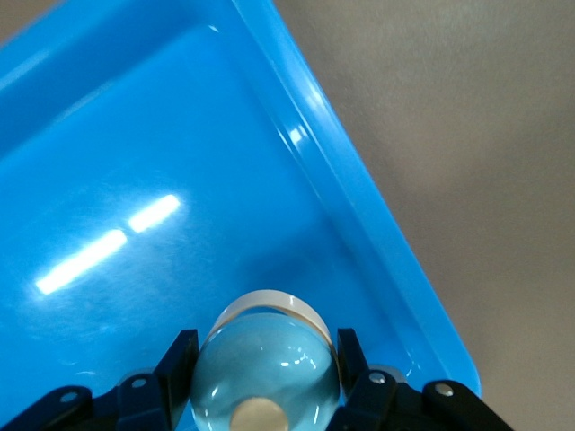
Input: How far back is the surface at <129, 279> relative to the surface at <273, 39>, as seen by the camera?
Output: Roughly 5.1 centimetres farther from the camera.
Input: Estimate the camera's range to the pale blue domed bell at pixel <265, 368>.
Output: Maybe 12.1 centimetres.
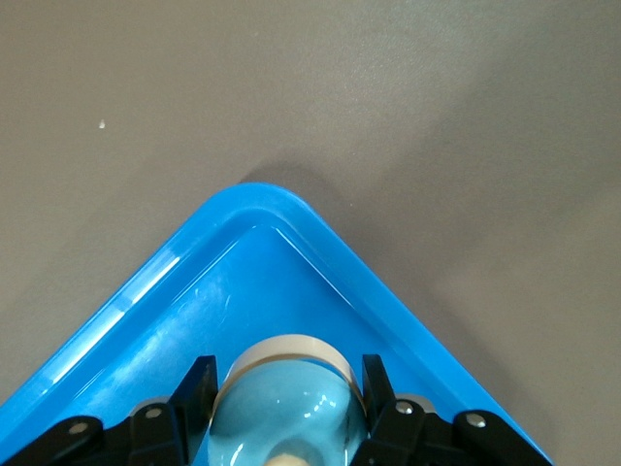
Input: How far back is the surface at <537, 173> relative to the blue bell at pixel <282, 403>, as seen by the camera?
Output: Roughly 8.7 centimetres farther from the camera.
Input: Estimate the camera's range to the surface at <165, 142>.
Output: Maybe 20.6 centimetres.
